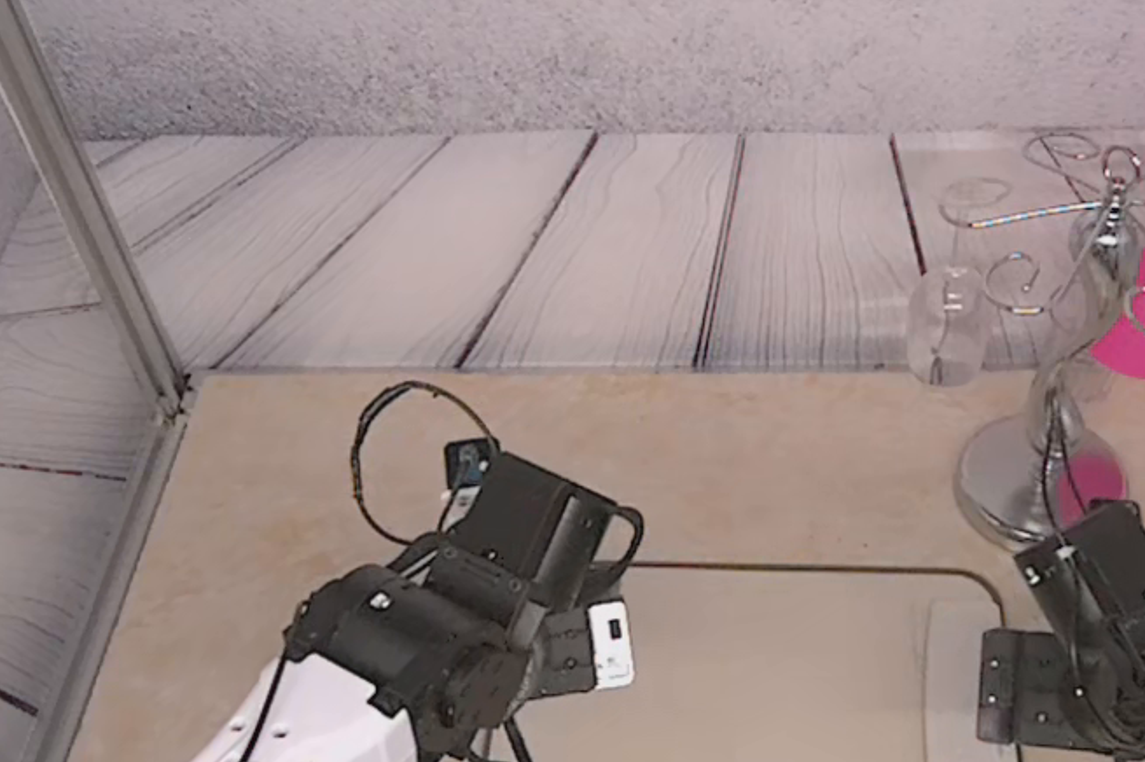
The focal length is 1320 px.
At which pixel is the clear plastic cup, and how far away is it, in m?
(944, 322), 1.087 m
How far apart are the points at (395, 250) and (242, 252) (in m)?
0.138
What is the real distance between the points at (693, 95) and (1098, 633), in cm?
59.5
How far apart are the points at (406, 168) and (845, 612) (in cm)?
52.2
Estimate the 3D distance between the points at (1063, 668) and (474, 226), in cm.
65.5
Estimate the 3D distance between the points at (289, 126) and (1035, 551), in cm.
73.0
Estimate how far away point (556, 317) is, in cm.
122.8
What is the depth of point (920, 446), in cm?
117.2
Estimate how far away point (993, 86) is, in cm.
104.9
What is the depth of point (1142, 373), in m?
1.089
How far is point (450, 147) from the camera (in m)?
1.095
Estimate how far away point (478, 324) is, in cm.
123.4
